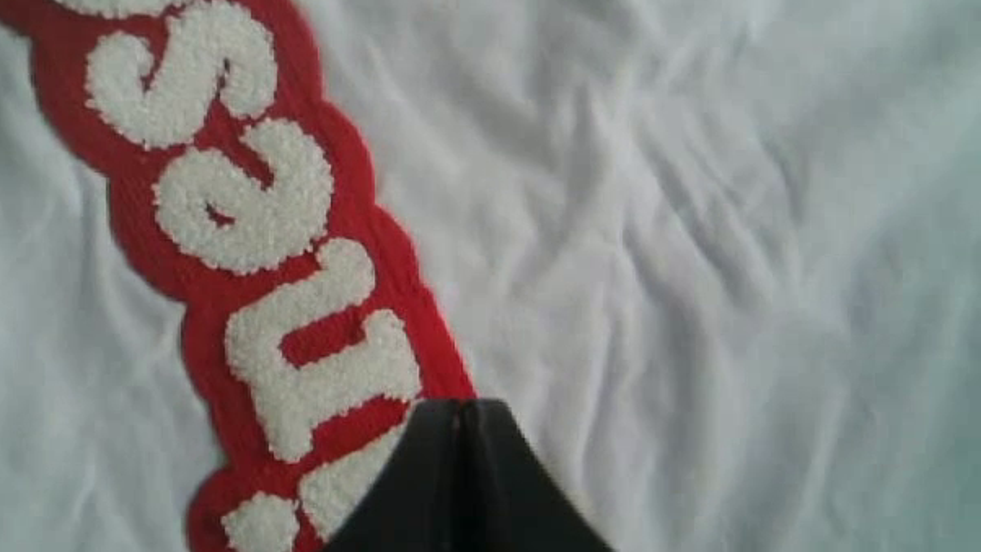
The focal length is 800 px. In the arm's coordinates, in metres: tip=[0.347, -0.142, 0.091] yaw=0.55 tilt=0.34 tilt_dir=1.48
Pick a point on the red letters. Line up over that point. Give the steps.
Red letters: at (250, 249)
Spot straight below the gripper: (381, 326)
Gap right in the picture ≈ -0.035 m
Gap up in the picture ≈ 0.023 m
Picture right, in the arm's axes = (cos(yaw), sin(yaw)) = (cos(0.55), sin(0.55)) = (0.853, 0.523)
Picture up, in the arm's axes = (-sin(yaw), cos(yaw)) = (-0.523, 0.853)
Move = gap right × picture right + gap up × picture up = -0.035 × (0.853, 0.523) + 0.023 × (-0.523, 0.853) = (-0.042, 0.001) m
Goal = tip + move = (0.347, -0.142) + (-0.042, 0.001) = (0.305, -0.141) m
Length of the move = √((-0.042)² + 0.001²) = 0.042 m
Lined up to begin with (within 0.02 m)? 0.042 ≥ 0.02, so no
